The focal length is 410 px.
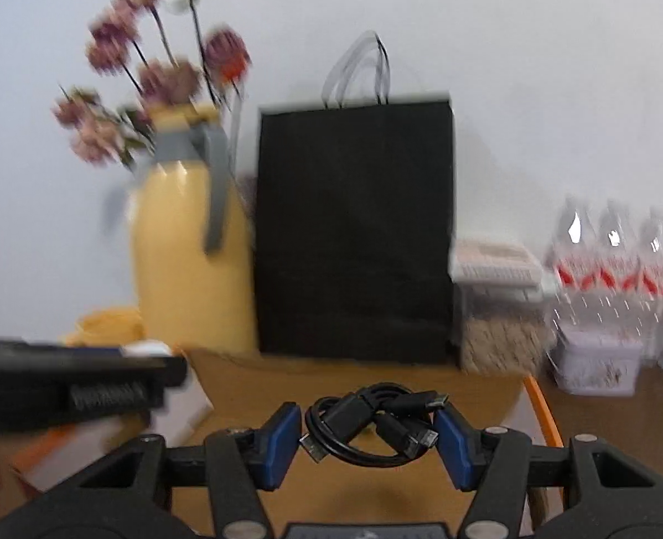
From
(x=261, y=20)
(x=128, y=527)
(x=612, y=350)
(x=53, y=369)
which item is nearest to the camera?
(x=128, y=527)

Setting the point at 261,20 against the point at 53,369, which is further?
the point at 261,20

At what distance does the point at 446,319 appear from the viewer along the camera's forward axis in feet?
1.54

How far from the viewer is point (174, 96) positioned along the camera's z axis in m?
0.45

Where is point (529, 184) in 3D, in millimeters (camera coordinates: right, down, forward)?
(268, -123, 511)

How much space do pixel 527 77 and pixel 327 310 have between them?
425mm

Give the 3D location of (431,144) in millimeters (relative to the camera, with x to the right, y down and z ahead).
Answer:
(108, -141, 436)

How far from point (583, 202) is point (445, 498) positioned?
1.347 ft

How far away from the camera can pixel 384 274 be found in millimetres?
488

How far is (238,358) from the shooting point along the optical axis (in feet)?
1.25

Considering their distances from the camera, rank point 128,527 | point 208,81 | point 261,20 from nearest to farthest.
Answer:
point 128,527
point 208,81
point 261,20

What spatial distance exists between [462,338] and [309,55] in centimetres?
47.1

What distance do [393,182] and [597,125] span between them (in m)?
0.31

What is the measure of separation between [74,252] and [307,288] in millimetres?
672

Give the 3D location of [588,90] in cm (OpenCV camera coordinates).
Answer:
(34.6, -26.2, 45.2)

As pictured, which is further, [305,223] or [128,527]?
[305,223]

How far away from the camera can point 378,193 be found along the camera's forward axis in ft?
1.56

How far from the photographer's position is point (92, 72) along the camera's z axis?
73.8 cm

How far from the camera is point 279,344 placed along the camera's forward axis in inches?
21.75

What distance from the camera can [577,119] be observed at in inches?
18.41

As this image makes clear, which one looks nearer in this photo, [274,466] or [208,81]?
[274,466]

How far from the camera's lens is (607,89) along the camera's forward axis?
17.35 inches

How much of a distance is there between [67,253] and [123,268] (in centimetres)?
22.1
